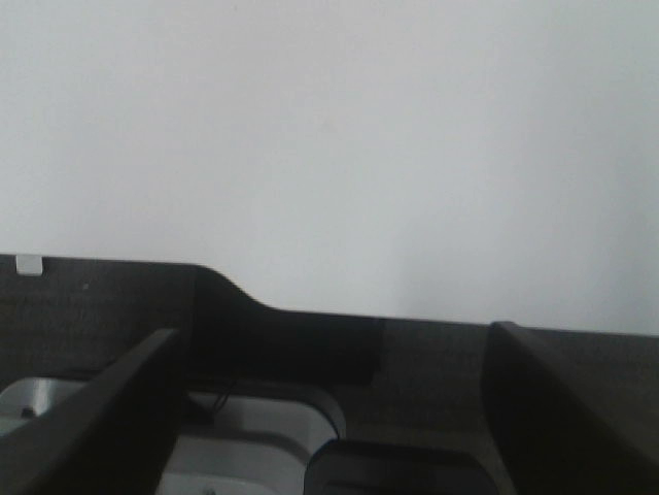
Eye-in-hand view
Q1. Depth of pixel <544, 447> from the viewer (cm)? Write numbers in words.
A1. nine centimetres

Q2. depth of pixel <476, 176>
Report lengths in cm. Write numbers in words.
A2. thirty-two centimetres

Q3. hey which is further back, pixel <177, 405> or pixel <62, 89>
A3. pixel <62, 89>

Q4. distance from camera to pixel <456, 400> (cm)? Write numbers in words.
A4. one hundred nineteen centimetres

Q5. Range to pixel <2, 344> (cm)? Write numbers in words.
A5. one hundred thirty centimetres

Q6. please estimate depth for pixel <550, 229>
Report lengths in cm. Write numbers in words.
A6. thirty-one centimetres

